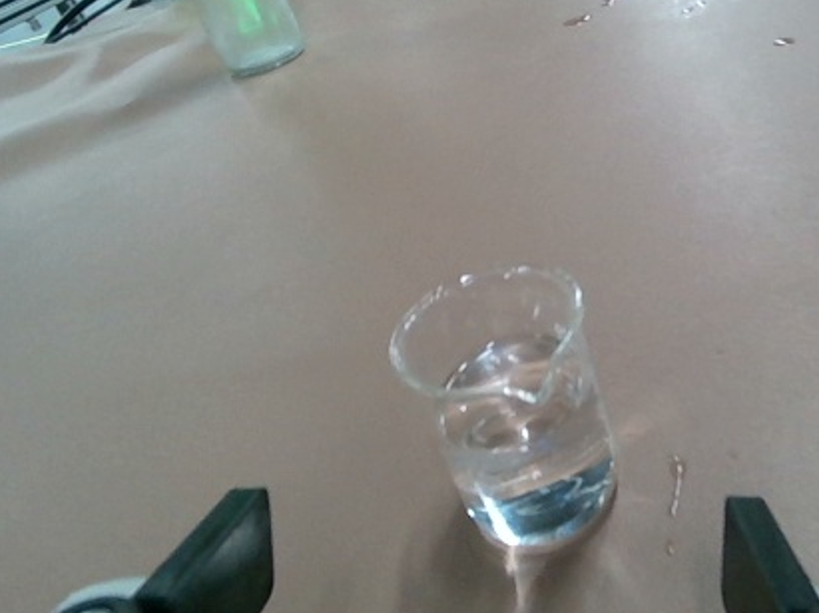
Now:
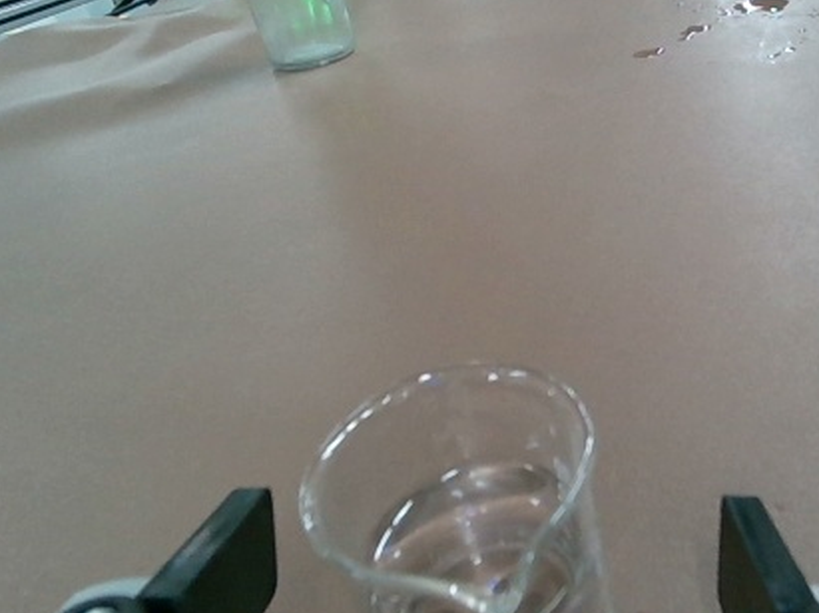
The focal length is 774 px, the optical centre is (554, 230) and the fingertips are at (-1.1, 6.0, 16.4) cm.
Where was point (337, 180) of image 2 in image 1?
[320, 167]
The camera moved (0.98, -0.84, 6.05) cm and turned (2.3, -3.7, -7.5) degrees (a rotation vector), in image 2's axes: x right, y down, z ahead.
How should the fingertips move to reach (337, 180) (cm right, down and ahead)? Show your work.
Same point in image 1: (320, 167)
Lens distortion: small
Without the rotation = (320, 167) rotated by (-2.3, 3.7, 7.5) degrees = (382, 173)
Shift in x = 382 − 337 = 45 px
Pixels from centre = 382 − 554 = -172 px
Depth = (focal length × move right − pixels from centre × move ahead) / shift = (774 × 0.98 − (-172) × 6.05) / 45 = (758.52 − (-1040.6)) / 45 = 1799.12 / 45 = 40.0 cm
Right of the camera = (x − centre x) × depth / focal length = (337 − 554) × 40.0 / 774 = -11.2 cm
Down from the camera = (y − centre y) × depth / focal length = (180 − 230) × 40.0 / 774 = -2.6 cm
Offset = (right, down, depth) − fingertips = (-11.2, -2.6, 40.0) − (-1.1, 6.0, 16.4) = (-10.1, -8.6, 23.6) cm
Is that point where the fingertips would close? no
